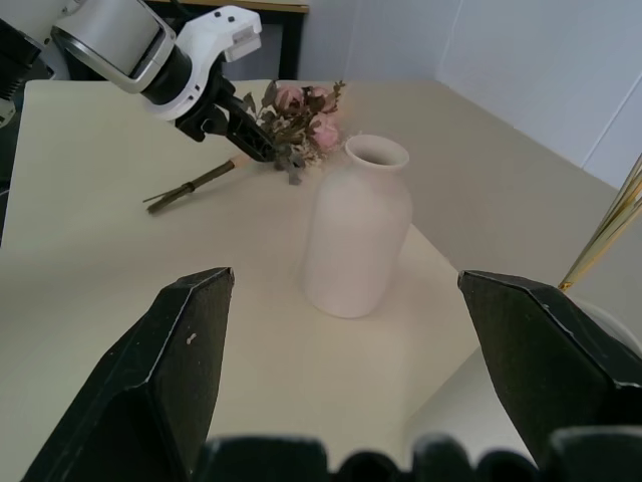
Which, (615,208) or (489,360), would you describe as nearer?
(489,360)

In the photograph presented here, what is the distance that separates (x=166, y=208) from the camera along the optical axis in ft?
1.424

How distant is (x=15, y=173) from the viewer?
0.440 m

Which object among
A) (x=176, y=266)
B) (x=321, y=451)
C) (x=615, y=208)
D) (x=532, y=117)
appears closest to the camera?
(x=321, y=451)

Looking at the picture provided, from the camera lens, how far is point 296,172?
52.9 cm

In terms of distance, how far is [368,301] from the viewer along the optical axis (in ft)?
1.112

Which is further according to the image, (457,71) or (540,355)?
(457,71)

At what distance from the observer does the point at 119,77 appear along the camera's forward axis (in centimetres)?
27.2

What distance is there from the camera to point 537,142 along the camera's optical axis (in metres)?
0.722

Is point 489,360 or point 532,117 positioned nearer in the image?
point 489,360

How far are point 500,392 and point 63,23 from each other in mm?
300

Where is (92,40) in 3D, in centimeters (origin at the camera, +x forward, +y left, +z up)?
(25.0, 14.3, 12.8)

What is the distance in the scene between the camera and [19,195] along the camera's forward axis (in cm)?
41.4

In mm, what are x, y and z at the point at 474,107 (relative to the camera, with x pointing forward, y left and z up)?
(904, -366, 304)

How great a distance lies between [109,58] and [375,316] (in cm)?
29.0

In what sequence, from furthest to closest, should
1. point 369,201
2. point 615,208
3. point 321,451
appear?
1. point 369,201
2. point 615,208
3. point 321,451

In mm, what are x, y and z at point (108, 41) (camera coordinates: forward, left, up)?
(256, 136, 130)

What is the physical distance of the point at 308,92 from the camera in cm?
50.3

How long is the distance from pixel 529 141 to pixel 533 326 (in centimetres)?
86.0

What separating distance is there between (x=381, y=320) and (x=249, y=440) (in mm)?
322

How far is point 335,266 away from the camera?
1.008ft

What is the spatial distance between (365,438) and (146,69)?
30.0cm

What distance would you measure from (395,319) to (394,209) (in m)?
0.125
